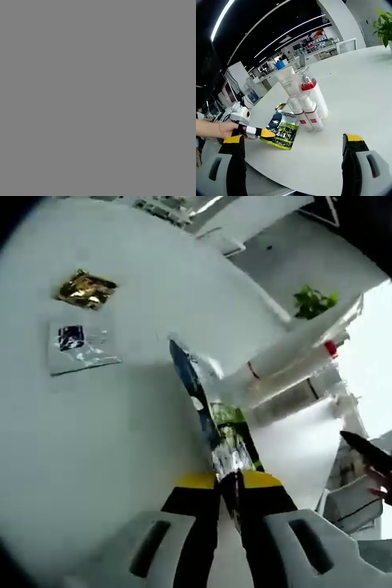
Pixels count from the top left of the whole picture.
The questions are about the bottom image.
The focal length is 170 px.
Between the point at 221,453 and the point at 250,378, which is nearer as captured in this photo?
the point at 221,453

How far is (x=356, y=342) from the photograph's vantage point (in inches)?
53.36

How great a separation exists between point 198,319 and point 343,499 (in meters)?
1.090

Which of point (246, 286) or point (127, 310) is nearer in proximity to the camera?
point (127, 310)

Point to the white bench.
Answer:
(43, 457)

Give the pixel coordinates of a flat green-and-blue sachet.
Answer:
[219, 429]

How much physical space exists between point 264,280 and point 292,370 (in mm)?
2810

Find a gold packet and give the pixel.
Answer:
(85, 288)

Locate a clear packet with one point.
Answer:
(80, 346)

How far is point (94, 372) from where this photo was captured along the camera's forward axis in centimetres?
11.4

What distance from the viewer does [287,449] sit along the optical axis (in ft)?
0.728

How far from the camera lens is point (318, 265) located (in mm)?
1502

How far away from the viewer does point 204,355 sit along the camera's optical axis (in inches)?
8.05

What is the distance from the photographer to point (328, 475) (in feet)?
0.967

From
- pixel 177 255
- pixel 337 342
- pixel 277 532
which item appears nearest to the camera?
pixel 277 532

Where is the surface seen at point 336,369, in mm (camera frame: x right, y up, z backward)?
(145, 25, -135)

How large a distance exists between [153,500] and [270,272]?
3028 millimetres

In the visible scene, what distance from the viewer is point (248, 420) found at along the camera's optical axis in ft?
0.649

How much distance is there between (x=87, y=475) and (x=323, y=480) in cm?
41.4

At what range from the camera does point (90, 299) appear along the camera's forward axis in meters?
0.134

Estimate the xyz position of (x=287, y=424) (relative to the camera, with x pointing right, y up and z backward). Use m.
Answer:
(0.152, -0.055, -0.259)
